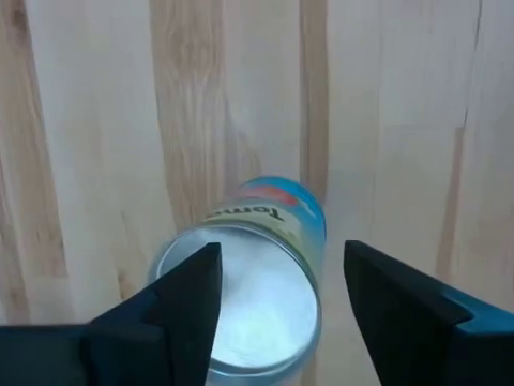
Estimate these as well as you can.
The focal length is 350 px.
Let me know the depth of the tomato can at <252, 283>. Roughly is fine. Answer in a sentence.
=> Measured from the camera, the tomato can at <252, 283> is 121 millimetres away.
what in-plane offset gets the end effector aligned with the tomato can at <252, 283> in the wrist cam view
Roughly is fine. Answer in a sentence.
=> Centering the claw on the tomato can at <252, 283> means moving it 9 millimetres to the left and 14 millimetres down.
